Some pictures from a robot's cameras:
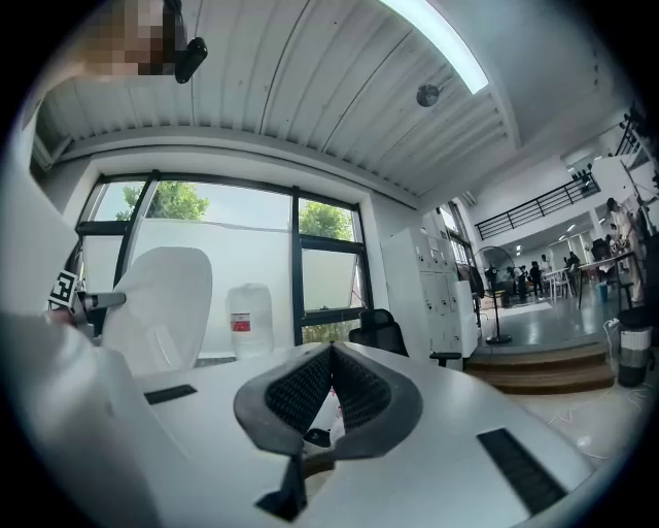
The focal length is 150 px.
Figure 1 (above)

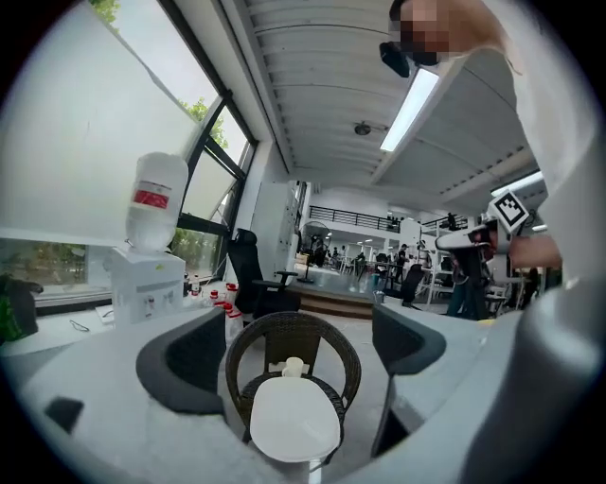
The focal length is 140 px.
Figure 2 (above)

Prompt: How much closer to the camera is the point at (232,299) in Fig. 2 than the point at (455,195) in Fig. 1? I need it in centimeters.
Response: 72cm.

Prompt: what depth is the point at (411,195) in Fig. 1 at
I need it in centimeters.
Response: Around 242cm.

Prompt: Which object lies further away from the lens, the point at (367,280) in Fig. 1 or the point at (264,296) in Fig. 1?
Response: The point at (367,280) in Fig. 1.

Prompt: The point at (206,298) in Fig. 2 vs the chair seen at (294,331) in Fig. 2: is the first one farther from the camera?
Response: Yes.

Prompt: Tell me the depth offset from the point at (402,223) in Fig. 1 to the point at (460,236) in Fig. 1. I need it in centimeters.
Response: Around 233cm.

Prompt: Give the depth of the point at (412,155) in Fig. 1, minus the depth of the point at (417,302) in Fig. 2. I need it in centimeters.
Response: -114cm.

